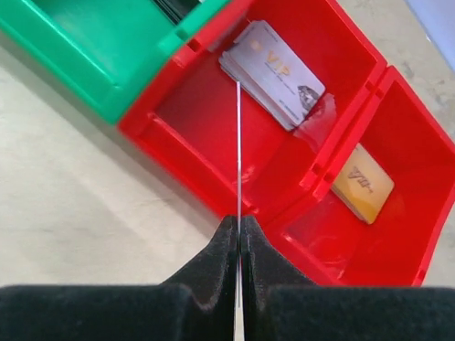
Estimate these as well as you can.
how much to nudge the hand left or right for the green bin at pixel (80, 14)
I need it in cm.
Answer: 11.9 centimetres left
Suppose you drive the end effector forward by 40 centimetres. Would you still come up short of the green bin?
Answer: no
